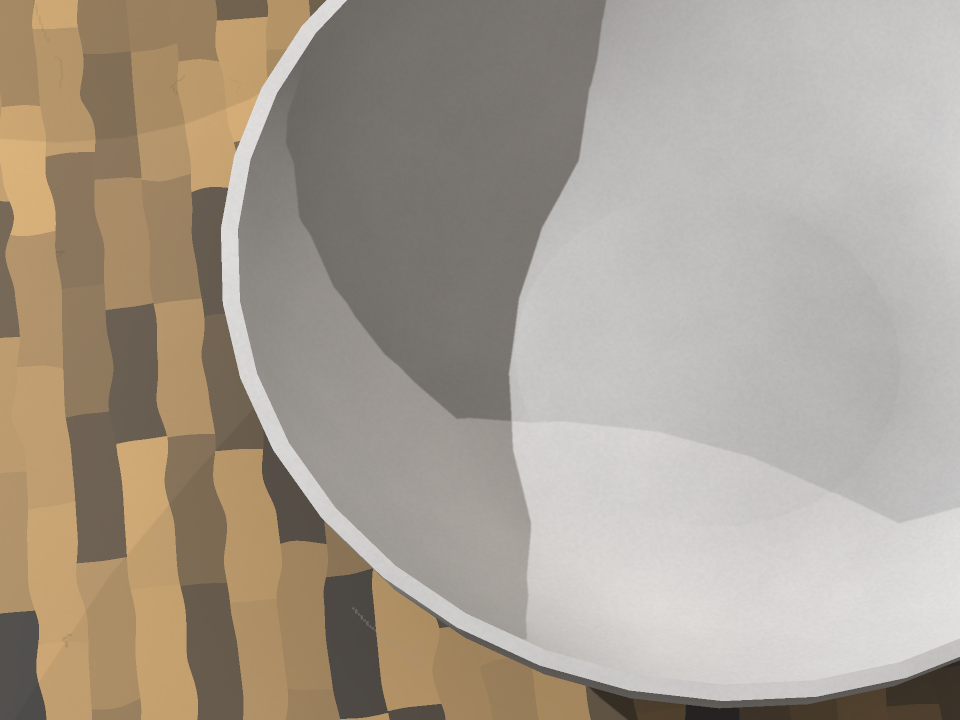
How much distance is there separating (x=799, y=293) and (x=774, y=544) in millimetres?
53

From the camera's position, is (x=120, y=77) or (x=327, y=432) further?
(x=120, y=77)

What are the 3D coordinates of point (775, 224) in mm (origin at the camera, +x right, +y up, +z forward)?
(56, 26, 704)

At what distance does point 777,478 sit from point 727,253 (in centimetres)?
4.8

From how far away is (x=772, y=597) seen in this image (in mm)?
662

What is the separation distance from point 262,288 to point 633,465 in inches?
2.96

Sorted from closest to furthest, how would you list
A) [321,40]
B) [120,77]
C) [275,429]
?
[275,429] < [321,40] < [120,77]

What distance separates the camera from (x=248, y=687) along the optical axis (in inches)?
25.94

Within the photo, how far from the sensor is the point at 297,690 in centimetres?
65.9

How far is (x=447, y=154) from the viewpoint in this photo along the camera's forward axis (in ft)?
2.301

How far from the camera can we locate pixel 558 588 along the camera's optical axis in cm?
65.8

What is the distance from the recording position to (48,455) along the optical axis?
26.84 inches

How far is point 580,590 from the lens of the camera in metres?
0.659

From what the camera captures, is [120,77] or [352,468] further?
[120,77]

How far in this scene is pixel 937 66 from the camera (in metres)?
0.705

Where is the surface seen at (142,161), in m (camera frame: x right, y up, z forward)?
(-0.064, 0.038, 0.714)

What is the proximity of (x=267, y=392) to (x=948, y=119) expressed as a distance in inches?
5.84

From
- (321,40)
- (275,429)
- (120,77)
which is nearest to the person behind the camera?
(275,429)

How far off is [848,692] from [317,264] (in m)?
0.131

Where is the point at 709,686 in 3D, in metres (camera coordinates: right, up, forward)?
(0.038, -0.054, 0.613)

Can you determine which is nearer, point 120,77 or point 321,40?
point 321,40

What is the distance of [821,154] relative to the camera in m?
0.711

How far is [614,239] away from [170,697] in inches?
4.83
